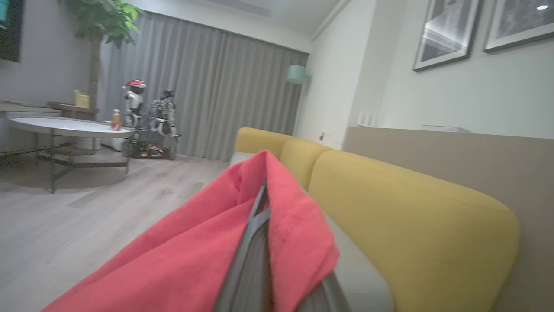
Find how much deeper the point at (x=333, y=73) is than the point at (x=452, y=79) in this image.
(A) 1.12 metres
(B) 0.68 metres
A
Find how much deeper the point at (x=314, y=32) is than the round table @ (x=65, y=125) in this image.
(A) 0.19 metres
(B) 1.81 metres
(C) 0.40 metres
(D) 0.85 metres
B
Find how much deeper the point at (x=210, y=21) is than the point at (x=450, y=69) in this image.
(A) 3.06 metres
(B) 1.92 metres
B
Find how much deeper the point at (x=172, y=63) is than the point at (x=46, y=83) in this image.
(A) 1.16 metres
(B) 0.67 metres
A
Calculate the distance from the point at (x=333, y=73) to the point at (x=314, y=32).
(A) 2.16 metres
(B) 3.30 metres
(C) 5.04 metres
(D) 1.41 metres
D
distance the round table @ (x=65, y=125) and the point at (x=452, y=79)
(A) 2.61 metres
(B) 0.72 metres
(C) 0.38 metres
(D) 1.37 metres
A
